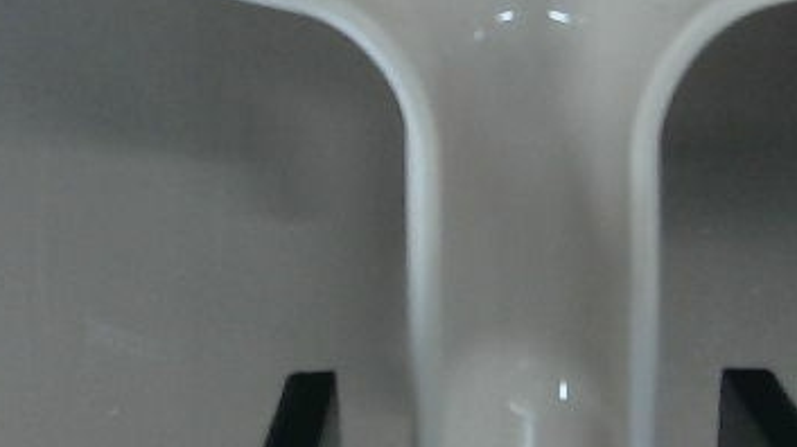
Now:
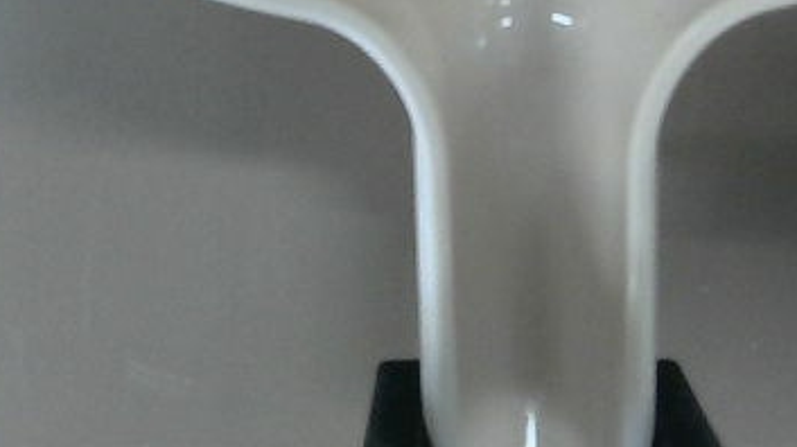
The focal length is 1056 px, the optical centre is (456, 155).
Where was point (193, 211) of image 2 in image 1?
[149, 161]
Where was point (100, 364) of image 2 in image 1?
[58, 326]
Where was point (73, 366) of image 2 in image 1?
[30, 329]
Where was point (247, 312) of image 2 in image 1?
[213, 268]
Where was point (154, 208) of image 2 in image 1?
[107, 159]
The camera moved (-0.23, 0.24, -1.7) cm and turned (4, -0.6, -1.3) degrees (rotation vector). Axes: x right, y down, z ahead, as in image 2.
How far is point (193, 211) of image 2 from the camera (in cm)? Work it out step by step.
In image 1: (149, 161)
Lens distortion: small
Corrected for the turn = (149, 161) rotated by (-4, 0.6, 1.3) degrees = (159, 228)
Shift in x = 159 - 193 = -34 px
Pixels from centre = 159 - 456 = -297 px
Depth = (focal length × move right - pixels from centre × move ahead) / shift = (1056 × (-0.23) - (-297) × (-1.7)) / (-34) = (-242.88 - 504.9) / (-34) = -747.78 / (-34) = 22.0 cm
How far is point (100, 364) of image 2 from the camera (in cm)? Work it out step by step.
In image 1: (58, 326)
Lens distortion: small
Corrected for the turn = (58, 326) rotated by (-4, 0.6, 1.3) degrees = (61, 393)
Shift in x = 61 - 100 = -39 px
Pixels from centre = 61 - 456 = -395 px
Depth = (focal length × move right - pixels from centre × move ahead) / shift = (1056 × (-0.23) - (-395) × (-1.7)) / (-39) = (-242.88 - 671.5) / (-39) = -914.38 / (-39) = 23.4 cm
